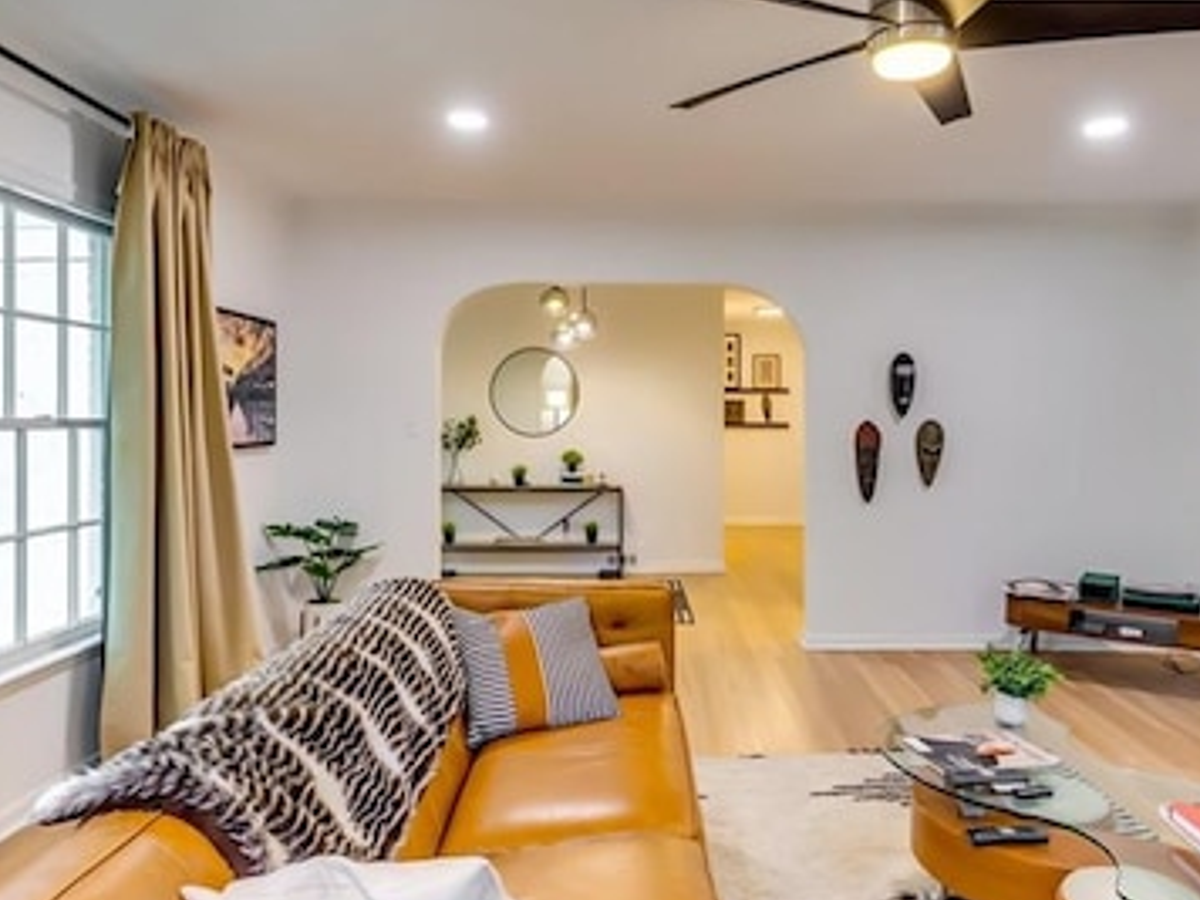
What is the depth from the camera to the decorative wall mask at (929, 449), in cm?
552.9
